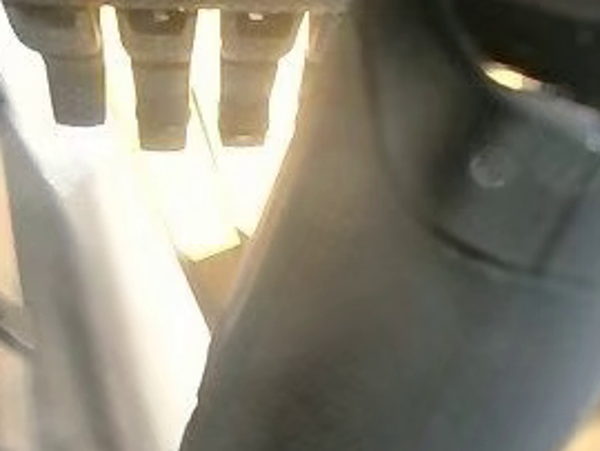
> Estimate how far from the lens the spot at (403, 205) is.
Roughly 5.6 centimeters
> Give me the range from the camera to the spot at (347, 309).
Roughly 6.2 centimeters
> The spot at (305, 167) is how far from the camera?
Roughly 6.3 centimeters
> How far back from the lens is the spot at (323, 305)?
Roughly 6.3 centimeters
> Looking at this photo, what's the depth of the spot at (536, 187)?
Roughly 5.2 centimeters
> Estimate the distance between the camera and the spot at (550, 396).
Roughly 6.4 centimeters
